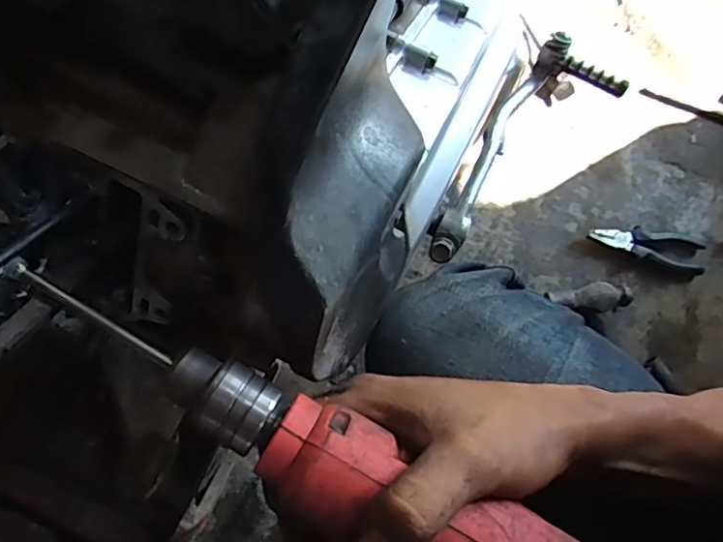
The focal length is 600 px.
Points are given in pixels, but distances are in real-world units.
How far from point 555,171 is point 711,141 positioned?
0.665 ft

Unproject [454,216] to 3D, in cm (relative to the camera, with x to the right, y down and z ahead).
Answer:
(5.7, -3.4, 37.6)

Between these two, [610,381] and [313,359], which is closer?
[313,359]

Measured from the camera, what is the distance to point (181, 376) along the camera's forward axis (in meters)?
0.249

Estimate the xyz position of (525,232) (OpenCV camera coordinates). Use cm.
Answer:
(21.6, -5.1, 81.0)

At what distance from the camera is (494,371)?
322mm

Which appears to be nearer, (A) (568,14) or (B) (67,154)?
(B) (67,154)

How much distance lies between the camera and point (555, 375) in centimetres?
33.9

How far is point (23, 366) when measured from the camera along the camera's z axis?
40.7cm

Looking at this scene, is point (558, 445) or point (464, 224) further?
point (464, 224)

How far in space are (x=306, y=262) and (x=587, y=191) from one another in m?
0.682

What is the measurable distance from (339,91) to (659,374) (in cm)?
67.7

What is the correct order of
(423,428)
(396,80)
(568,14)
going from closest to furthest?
(423,428)
(396,80)
(568,14)

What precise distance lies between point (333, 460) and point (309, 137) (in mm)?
126

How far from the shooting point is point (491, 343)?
12.83 inches

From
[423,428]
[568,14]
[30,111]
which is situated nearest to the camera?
[423,428]

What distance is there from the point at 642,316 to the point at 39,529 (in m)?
0.714

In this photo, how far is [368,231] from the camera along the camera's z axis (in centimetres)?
25.9

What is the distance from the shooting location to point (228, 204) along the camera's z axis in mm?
274

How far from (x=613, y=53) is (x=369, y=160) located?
2.498 feet

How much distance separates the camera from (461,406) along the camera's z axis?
0.849 ft

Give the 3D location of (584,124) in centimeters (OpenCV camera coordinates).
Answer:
(31.0, -20.5, 85.8)

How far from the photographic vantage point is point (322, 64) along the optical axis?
0.736 feet
